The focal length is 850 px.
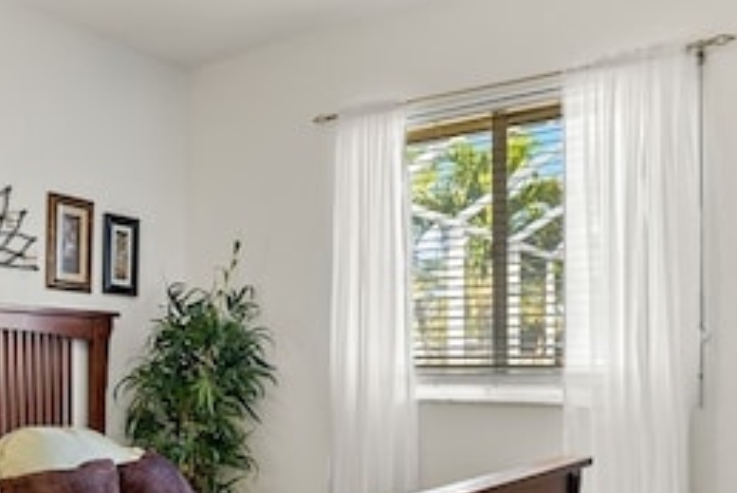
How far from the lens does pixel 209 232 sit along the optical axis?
442 centimetres

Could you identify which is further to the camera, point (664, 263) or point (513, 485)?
point (664, 263)

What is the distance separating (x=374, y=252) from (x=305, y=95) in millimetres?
912

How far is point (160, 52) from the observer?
4.35 m

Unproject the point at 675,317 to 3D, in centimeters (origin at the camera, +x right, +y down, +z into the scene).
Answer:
(103, 27, 334)

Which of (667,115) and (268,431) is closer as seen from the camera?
(667,115)

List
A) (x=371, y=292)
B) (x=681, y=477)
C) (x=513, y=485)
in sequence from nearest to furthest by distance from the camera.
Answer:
(x=513, y=485) < (x=681, y=477) < (x=371, y=292)

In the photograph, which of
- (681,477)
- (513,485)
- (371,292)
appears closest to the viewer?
(513,485)

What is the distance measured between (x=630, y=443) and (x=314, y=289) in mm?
1505

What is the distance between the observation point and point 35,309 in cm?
345

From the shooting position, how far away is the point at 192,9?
12.7 feet

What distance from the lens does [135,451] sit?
3.15 m

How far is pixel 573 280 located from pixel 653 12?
3.29 feet

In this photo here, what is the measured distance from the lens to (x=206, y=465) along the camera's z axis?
3.87 m

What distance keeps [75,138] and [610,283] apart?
233cm

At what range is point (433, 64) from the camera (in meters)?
3.97

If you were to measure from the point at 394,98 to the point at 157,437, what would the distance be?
188cm

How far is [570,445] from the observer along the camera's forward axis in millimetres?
3434

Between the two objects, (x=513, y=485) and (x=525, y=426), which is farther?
(x=525, y=426)

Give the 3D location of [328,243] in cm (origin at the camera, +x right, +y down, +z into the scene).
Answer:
(-21, -1, 409)

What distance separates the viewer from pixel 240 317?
4.20 meters

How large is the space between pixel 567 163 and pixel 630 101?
0.29 meters

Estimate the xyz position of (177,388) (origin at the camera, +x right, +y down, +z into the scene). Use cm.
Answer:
(-89, 66, 389)
